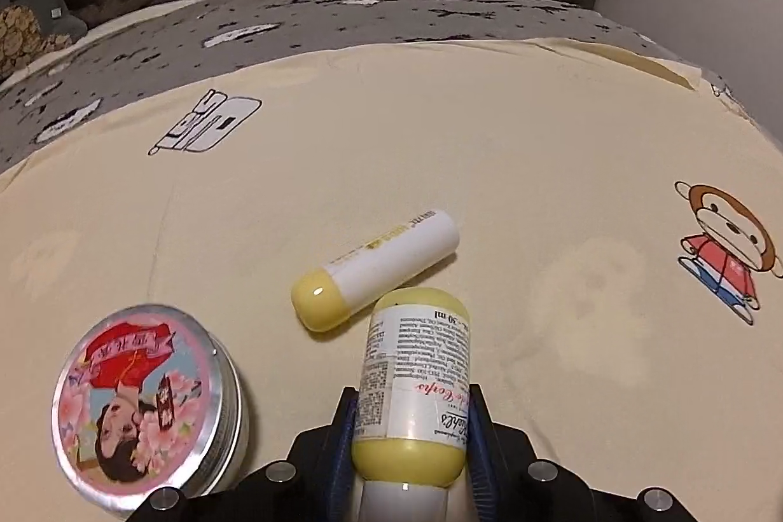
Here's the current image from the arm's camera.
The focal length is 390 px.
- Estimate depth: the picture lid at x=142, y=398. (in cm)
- 8.9 cm
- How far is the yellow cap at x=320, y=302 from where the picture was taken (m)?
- 0.127 m
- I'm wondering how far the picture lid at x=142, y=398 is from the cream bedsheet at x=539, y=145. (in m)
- 0.232 m
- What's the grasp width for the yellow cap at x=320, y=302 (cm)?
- 1.6 cm
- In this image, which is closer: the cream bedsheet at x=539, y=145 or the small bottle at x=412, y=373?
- the small bottle
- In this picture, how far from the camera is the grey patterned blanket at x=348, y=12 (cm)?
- 39.8 cm
